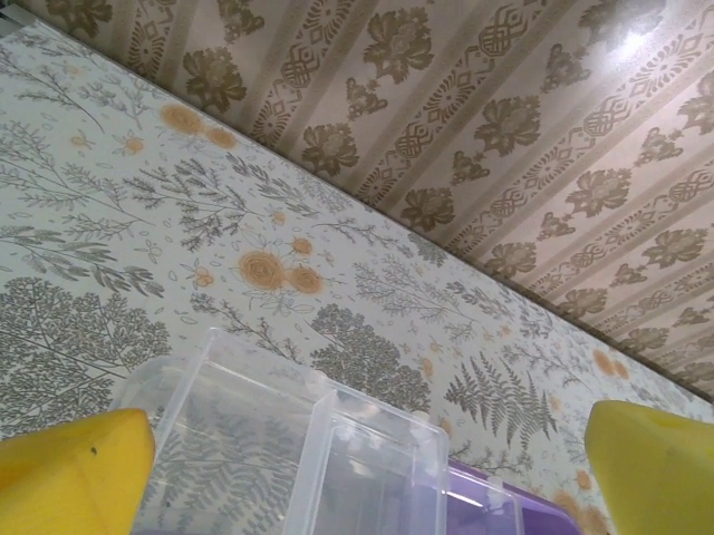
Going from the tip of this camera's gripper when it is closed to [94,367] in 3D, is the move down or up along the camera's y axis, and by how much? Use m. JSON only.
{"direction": "down", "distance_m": 0.027}

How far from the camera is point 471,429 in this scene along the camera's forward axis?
403mm

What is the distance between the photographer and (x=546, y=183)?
0.496 metres

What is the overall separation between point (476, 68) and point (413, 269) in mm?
215

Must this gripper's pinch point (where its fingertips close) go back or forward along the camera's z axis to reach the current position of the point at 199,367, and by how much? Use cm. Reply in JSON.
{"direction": "forward", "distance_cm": 7.4}

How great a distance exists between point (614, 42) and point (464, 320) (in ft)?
0.991

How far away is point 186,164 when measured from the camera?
0.398 m

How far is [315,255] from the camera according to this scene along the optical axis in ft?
1.377

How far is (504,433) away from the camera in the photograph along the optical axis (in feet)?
1.390

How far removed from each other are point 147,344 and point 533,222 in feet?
1.468

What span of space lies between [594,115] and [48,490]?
1.647ft

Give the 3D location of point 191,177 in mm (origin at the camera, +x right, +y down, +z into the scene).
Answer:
(-153, -82, 392)

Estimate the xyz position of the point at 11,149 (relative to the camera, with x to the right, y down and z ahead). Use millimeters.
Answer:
(-255, -87, 315)

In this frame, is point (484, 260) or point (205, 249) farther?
point (484, 260)

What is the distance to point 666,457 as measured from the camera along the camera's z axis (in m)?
0.070

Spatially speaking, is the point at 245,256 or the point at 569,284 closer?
the point at 245,256

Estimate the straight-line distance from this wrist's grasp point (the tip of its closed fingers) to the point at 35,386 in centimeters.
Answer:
24.1

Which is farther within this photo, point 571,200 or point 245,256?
point 571,200

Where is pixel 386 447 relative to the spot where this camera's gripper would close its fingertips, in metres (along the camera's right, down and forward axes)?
(0.012, 0.062, 0.138)

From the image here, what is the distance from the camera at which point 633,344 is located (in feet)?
2.238

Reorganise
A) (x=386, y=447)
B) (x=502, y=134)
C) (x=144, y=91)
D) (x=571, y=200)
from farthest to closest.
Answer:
1. (x=571, y=200)
2. (x=502, y=134)
3. (x=144, y=91)
4. (x=386, y=447)

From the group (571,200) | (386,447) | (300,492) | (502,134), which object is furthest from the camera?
(571,200)

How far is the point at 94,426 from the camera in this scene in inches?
3.25

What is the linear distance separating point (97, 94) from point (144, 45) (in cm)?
8.8

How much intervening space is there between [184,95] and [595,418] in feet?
1.647

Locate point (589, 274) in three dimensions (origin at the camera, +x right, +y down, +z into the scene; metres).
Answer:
(0.312, 0.009, 0.588)

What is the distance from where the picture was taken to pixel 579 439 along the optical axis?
0.479 meters
